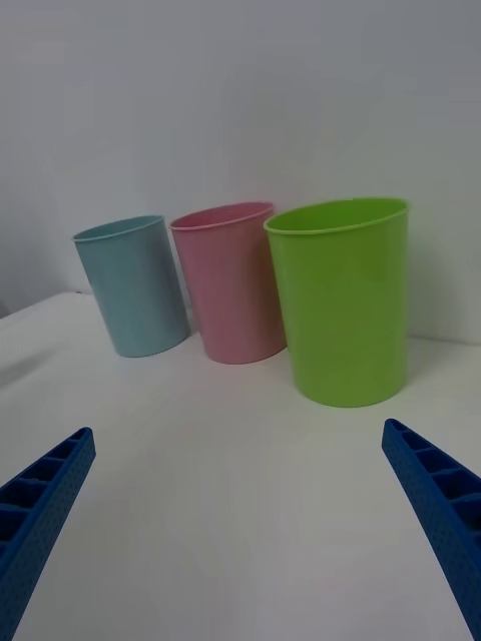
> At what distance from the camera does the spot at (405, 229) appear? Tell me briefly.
39.0 cm or so.
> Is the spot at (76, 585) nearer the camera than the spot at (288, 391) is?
yes
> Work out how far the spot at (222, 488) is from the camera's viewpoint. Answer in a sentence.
The depth is 40.6 cm.
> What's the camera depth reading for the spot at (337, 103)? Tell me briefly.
Around 47.7 cm.
